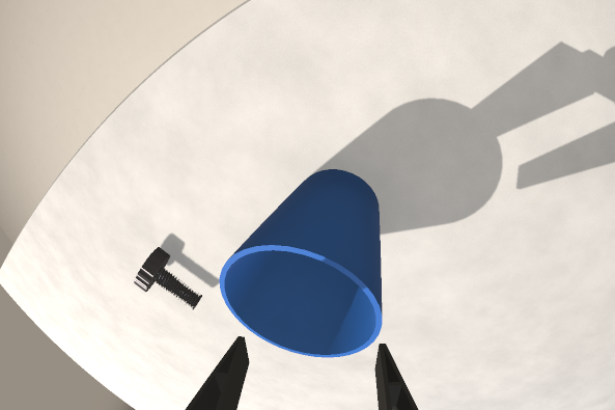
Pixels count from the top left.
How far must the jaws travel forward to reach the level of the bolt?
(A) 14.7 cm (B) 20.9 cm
A
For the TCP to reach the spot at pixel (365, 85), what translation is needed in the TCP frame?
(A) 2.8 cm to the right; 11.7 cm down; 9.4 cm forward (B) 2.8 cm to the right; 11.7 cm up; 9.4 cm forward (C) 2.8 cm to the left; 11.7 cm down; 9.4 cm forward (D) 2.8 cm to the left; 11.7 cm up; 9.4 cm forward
B
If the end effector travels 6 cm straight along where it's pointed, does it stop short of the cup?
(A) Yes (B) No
A
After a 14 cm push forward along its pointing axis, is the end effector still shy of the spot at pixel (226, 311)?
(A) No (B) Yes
B
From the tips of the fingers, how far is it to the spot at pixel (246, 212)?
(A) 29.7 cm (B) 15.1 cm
B
